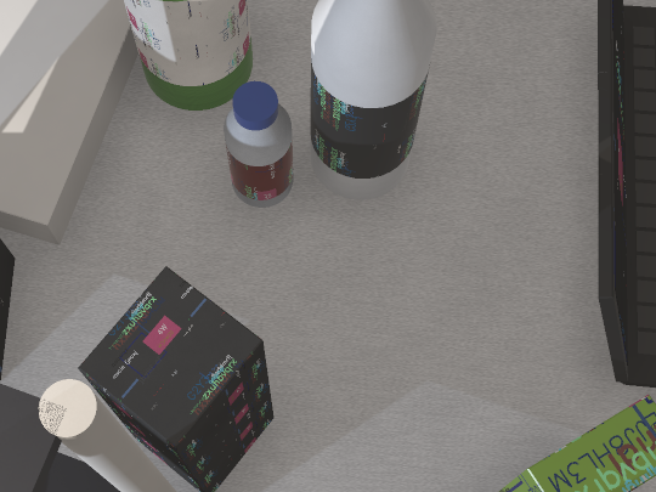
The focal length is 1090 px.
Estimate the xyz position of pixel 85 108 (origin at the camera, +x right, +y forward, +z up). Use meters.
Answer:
(-0.181, 0.802, 0.102)

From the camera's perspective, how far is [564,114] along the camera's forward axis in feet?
2.804

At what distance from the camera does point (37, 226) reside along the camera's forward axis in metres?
0.781

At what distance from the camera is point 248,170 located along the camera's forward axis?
0.761 meters

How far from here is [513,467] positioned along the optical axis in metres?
0.761

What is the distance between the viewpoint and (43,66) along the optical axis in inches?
32.04

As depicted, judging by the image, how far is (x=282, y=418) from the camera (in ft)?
2.523

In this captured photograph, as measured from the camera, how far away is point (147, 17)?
0.733 metres

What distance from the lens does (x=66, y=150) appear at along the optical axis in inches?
31.10

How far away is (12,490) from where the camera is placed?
365 mm
